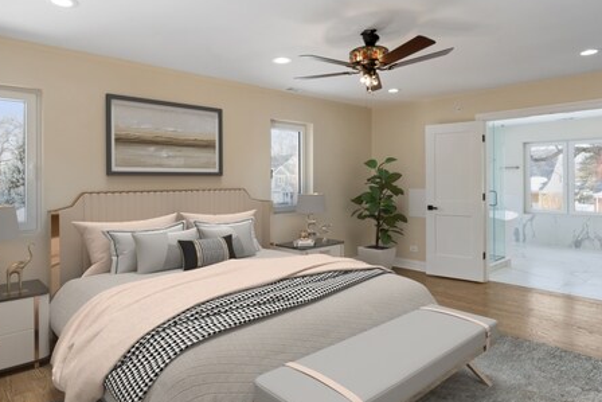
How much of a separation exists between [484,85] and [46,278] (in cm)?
502

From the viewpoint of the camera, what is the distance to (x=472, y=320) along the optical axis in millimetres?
2563

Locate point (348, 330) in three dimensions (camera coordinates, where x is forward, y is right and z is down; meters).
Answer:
(2.37, 0.26, 0.72)

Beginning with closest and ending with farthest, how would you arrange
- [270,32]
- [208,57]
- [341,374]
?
[341,374] → [270,32] → [208,57]

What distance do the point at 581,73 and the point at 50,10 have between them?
500cm

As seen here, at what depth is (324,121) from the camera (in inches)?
225

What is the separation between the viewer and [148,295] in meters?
2.37

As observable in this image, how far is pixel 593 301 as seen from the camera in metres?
4.68

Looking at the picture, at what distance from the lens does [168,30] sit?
2.98m

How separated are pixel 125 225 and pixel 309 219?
2.55 m

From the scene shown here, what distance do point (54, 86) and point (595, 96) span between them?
5321 millimetres

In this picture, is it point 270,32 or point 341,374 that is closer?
point 341,374

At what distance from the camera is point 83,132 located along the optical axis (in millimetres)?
3513

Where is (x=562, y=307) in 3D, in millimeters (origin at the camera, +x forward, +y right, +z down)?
(4486, 2717, 1098)

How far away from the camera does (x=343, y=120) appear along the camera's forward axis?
6.01 metres

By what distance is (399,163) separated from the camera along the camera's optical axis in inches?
244

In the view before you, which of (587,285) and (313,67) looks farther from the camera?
(587,285)

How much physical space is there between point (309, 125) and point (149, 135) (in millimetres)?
2325

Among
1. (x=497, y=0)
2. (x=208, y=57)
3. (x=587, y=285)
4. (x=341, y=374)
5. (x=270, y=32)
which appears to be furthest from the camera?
(x=587, y=285)

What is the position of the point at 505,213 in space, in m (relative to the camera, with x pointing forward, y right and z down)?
(7.04, 3.40, 0.19)

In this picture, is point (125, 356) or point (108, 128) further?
point (108, 128)

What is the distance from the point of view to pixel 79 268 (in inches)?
134

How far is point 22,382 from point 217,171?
8.28ft
